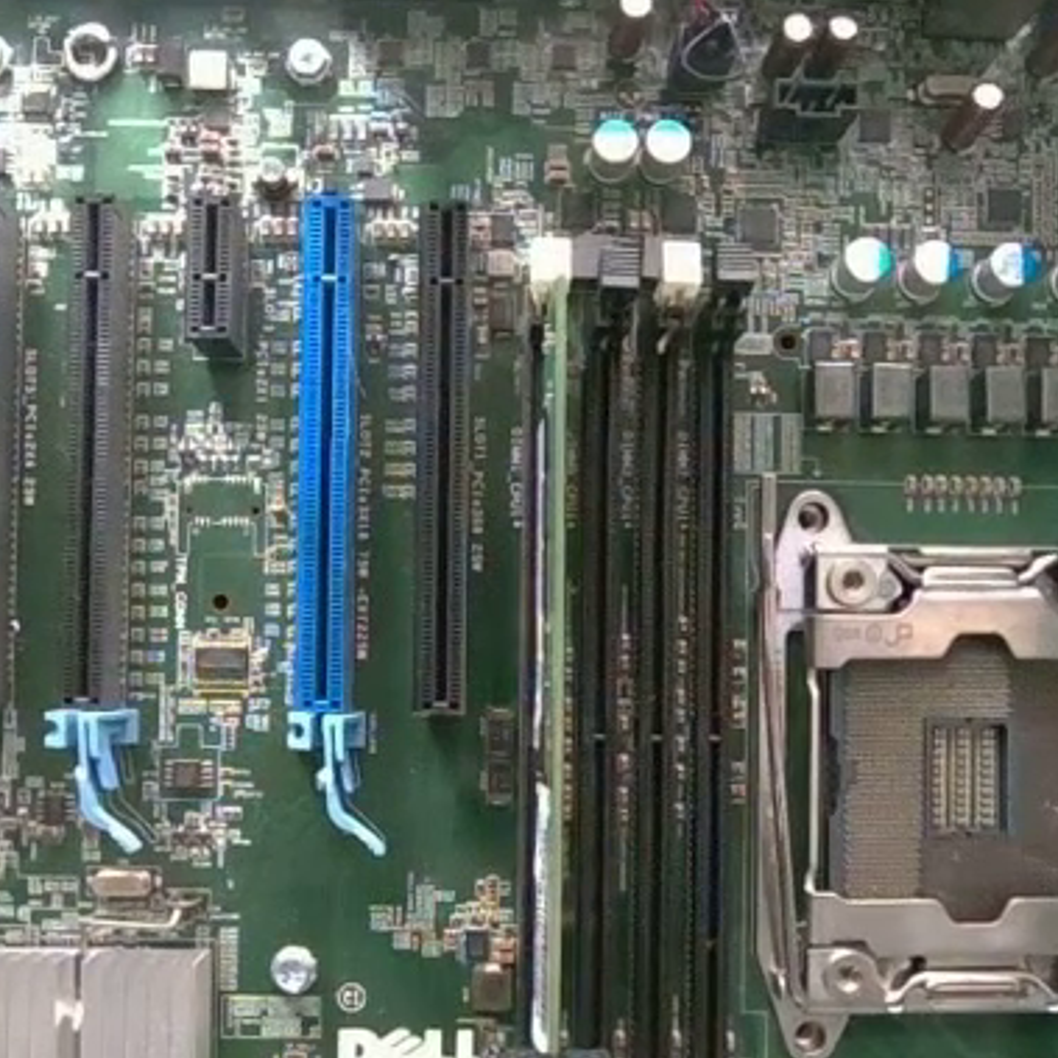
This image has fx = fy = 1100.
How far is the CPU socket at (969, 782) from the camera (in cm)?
19.9
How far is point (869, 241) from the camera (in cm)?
19.6
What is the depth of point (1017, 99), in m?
0.205
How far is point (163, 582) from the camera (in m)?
0.199
